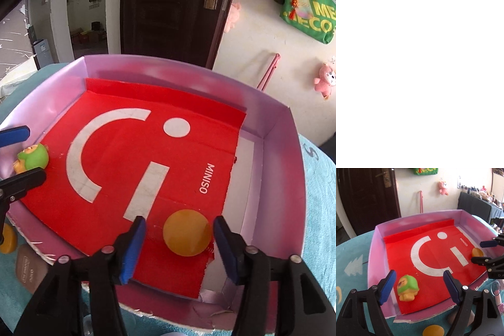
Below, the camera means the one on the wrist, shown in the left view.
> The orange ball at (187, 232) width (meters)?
0.038
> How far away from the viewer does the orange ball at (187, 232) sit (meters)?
0.117
